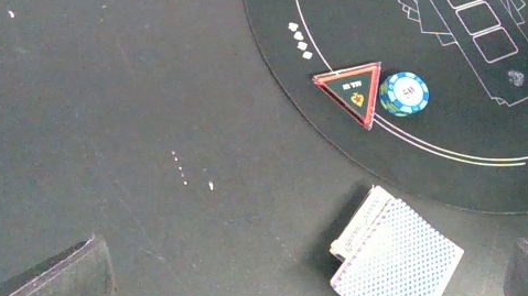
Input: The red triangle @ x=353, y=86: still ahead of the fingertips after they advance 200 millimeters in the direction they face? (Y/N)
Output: Y
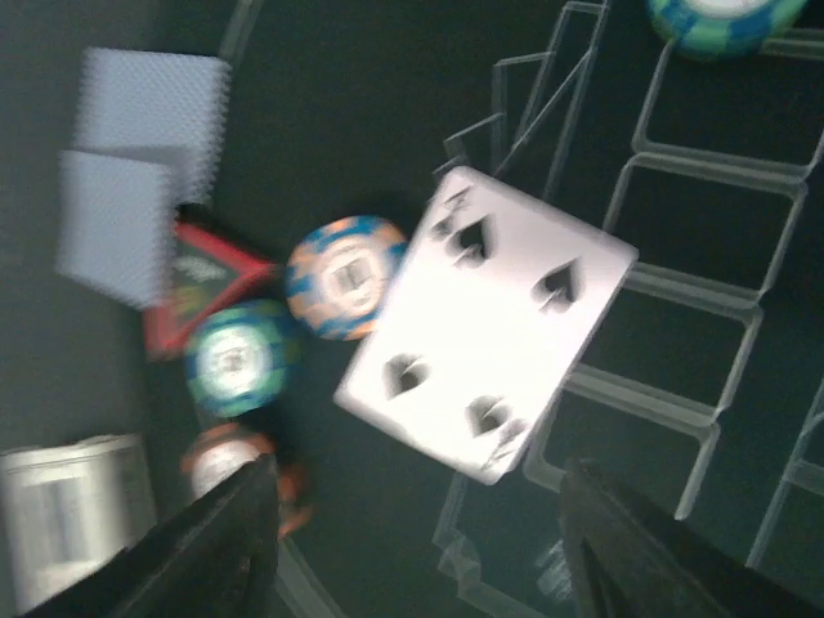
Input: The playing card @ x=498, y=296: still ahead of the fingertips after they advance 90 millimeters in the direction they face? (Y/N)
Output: N
